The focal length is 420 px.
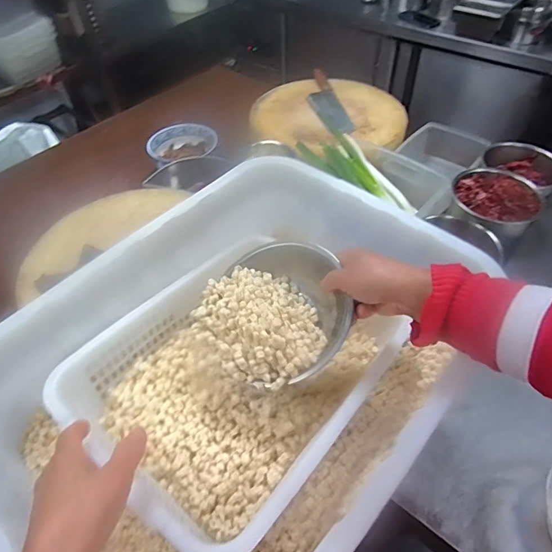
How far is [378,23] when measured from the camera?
6.415ft

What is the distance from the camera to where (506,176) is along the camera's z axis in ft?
2.930

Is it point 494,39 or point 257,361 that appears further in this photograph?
point 494,39

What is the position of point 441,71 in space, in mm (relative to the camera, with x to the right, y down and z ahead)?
(736, -912, 1866)

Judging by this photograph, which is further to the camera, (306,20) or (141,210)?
(306,20)

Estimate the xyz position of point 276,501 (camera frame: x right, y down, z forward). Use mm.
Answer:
(0, 189, 350)

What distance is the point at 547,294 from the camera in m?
0.326

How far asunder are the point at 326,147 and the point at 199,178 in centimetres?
31.7

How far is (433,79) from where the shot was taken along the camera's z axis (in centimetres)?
192.8

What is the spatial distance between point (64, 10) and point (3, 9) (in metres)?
0.269

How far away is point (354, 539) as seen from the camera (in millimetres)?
302

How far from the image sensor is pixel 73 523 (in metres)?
0.264

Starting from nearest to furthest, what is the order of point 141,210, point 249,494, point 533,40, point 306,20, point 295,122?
point 249,494 < point 141,210 < point 295,122 < point 533,40 < point 306,20

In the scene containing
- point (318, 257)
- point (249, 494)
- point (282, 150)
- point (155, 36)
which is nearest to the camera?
point (249, 494)

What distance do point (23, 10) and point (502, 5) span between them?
1950 millimetres

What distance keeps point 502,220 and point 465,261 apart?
0.419 m

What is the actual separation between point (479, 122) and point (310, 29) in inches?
36.42

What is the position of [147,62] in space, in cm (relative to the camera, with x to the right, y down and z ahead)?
(-75.8, -125.9, 246.1)

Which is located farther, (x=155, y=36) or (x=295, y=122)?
(x=155, y=36)

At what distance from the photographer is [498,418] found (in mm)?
600

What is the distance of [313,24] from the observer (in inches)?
78.45

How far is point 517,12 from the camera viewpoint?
151.0 cm

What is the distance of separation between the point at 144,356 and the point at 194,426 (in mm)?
111
